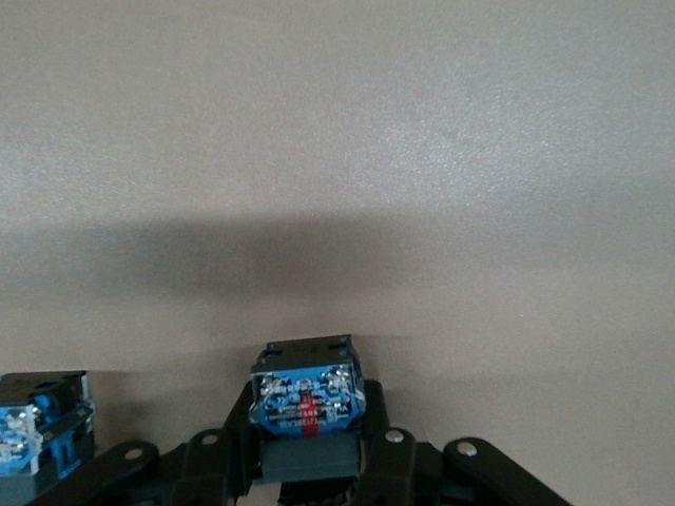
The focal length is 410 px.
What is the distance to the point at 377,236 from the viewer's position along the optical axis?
0.486 ft

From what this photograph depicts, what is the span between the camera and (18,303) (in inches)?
6.17

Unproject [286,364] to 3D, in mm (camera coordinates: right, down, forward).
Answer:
(-17, 36, 133)

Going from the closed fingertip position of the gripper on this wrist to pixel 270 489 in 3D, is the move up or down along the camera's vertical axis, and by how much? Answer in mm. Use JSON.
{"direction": "down", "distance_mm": 35}

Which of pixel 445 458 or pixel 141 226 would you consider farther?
pixel 141 226

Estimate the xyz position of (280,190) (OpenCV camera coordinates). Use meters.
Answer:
(-0.022, -0.023, 0.147)

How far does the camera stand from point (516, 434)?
0.156 m

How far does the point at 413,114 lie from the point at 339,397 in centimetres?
9.9

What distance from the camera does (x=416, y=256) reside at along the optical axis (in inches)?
5.85

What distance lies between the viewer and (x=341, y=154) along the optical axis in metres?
0.145

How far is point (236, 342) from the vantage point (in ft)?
0.511

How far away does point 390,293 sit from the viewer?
0.151 metres

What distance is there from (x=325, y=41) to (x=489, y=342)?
0.403 feet

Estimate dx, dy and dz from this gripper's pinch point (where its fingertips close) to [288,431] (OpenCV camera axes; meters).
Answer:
(-0.006, -0.003, -0.034)

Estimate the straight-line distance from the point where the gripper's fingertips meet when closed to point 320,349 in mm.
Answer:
35

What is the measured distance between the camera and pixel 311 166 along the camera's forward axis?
0.146 m

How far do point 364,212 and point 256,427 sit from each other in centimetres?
8.2

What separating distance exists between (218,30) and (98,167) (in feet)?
0.216

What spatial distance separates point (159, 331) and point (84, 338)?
0.030 m

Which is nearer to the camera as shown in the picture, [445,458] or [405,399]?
[445,458]

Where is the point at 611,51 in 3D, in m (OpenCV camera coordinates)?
(0.092, -0.069, 0.137)

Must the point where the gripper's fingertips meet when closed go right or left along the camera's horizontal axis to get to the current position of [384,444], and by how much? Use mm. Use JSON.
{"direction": "right", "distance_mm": 23}

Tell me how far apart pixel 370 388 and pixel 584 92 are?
0.128 metres

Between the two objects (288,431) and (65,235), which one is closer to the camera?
(288,431)

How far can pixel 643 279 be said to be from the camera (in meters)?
0.147
